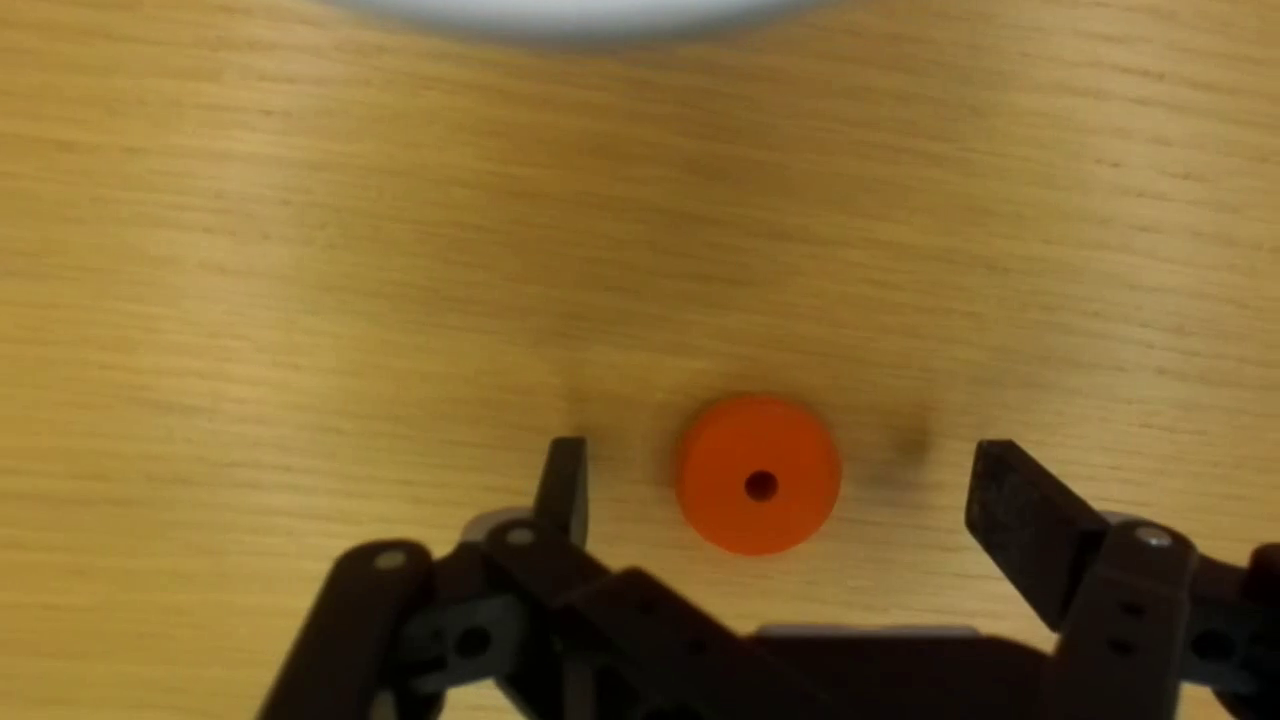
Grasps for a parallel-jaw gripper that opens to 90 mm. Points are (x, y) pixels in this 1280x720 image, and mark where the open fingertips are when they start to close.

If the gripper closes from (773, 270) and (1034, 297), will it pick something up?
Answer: No

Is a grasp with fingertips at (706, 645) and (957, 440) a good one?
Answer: No

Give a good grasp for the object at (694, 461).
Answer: [[636, 518], [876, 421]]

